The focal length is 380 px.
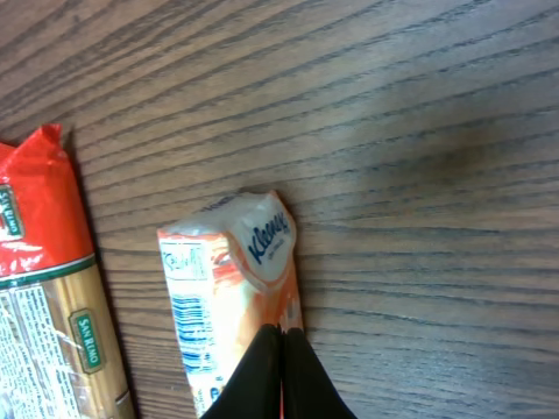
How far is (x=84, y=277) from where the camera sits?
0.598ft

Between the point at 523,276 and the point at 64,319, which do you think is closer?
the point at 523,276

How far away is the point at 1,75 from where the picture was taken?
190 mm

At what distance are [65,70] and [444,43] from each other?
16.2 centimetres

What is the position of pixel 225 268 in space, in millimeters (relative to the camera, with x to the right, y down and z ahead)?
(-15, 16, 103)

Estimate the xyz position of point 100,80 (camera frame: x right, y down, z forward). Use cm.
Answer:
(-8.0, -5.8, 16.9)

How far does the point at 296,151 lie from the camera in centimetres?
14.4

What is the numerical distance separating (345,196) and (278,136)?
0.112 feet

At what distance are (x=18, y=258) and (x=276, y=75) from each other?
0.456ft

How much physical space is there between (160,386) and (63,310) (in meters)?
0.065

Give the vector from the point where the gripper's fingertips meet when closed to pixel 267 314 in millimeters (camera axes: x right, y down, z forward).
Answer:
(-4, -3, 17)

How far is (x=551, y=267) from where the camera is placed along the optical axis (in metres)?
0.122

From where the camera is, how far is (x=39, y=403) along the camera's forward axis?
0.184 metres

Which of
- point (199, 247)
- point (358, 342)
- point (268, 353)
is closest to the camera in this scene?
point (268, 353)

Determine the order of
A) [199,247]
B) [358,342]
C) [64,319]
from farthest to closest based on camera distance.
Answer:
[64,319], [358,342], [199,247]

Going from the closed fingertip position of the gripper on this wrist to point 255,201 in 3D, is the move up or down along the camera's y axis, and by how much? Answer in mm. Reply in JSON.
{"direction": "up", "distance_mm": 37}

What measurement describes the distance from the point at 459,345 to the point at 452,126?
0.080 m

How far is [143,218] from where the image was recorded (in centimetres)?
17.8

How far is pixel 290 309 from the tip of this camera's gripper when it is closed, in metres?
0.039

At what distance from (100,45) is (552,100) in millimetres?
173

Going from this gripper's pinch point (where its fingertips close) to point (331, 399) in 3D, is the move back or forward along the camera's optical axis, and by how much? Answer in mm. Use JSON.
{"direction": "back", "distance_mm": 36}

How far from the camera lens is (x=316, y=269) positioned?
0.152 m

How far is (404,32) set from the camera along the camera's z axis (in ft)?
0.399

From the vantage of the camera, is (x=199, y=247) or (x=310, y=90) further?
(x=310, y=90)

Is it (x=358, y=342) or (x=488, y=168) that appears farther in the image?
(x=358, y=342)

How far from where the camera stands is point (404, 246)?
0.137 m

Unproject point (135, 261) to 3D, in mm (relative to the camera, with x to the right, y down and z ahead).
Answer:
(-71, 25, 186)
